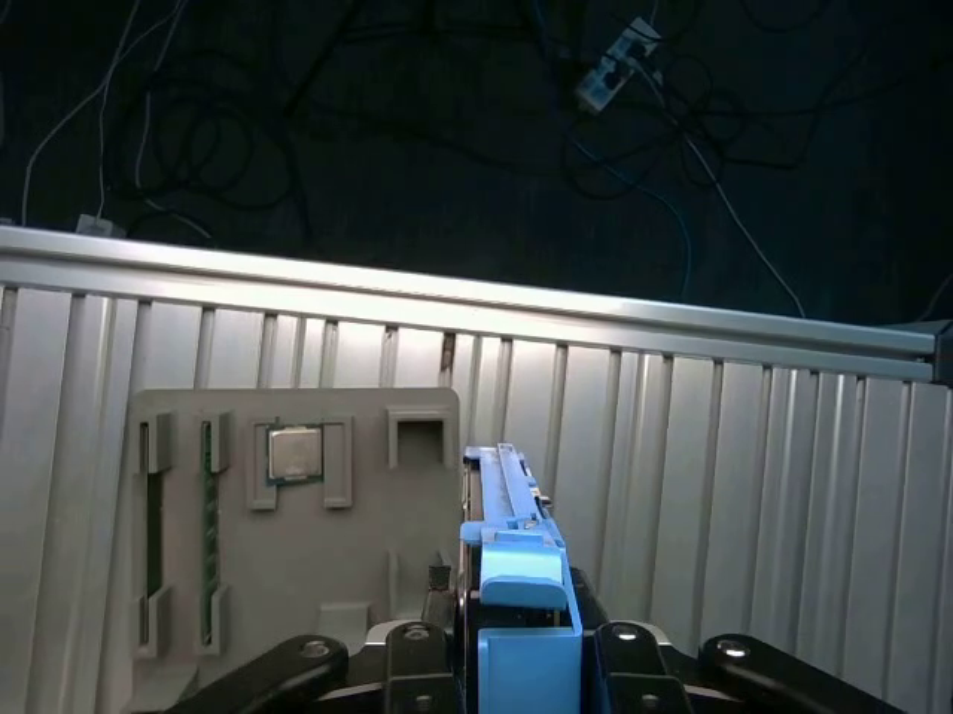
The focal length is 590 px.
how wide would u say the square processor chip at 294,454 is
I need it in millimeters. Just the number.

33

Of the narrow green memory strip at 209,549 and the slatted metal table at 699,448, which one is farther from the camera?

slatted metal table

Estimate the real-world distance between the square processor chip at 294,454 and the narrow green memory strip at 209,549. I need it in millimeters. Just the number.

75

Measure how far the grey parts tray at 374,432 and the slatted metal table at 699,448 are from each other. I need it in millimeters. Just the number.

235

